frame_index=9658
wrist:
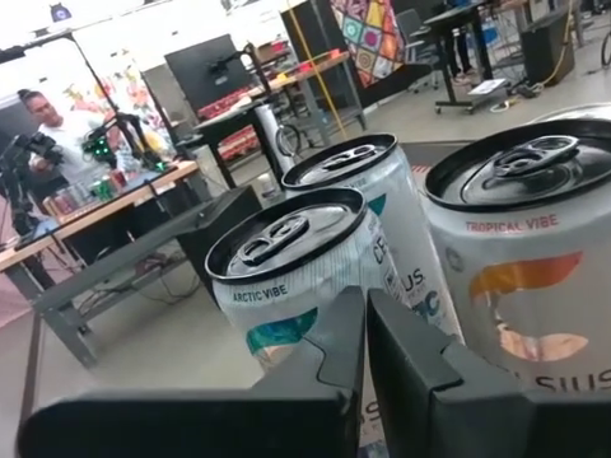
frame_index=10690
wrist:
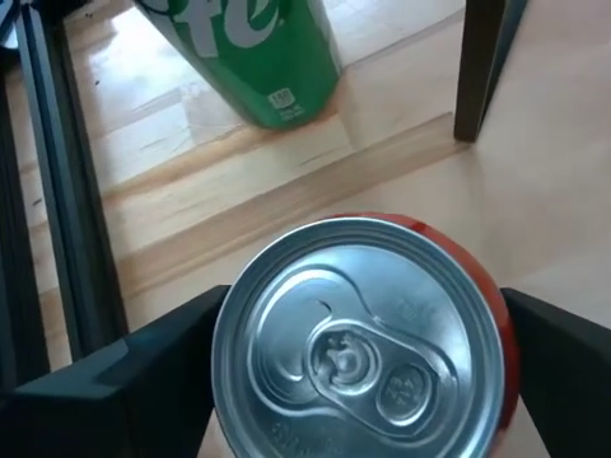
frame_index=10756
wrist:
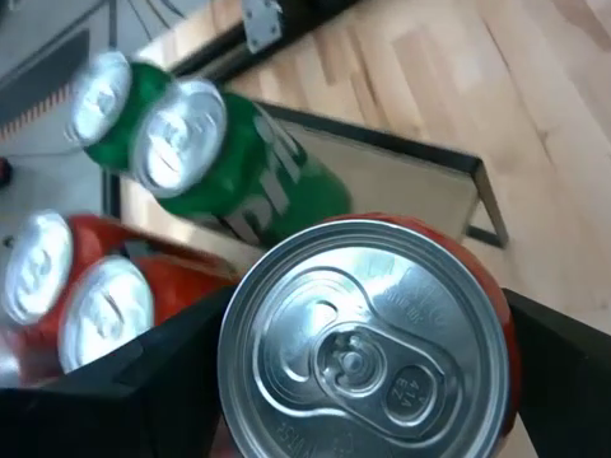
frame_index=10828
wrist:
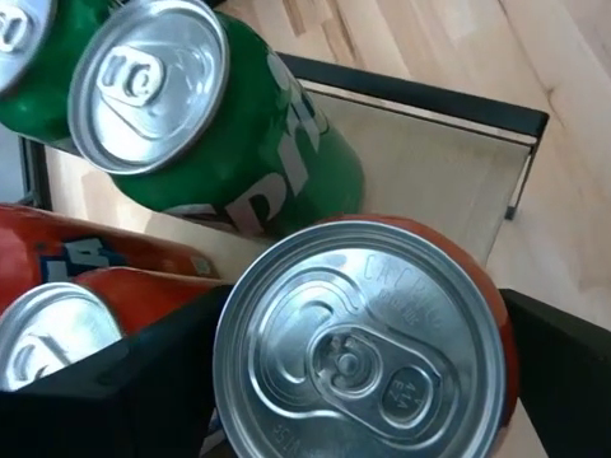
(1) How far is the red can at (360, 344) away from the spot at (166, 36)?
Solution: roughly 0.1 metres
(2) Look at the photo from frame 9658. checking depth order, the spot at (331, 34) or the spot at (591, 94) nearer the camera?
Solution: the spot at (591, 94)
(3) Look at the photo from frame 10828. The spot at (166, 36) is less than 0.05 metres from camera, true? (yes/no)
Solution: no
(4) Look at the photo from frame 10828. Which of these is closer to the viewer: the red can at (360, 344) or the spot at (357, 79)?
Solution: the red can at (360, 344)
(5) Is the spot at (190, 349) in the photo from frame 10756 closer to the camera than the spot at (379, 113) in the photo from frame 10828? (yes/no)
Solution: yes
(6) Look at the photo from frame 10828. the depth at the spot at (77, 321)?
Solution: roughly 0.1 metres
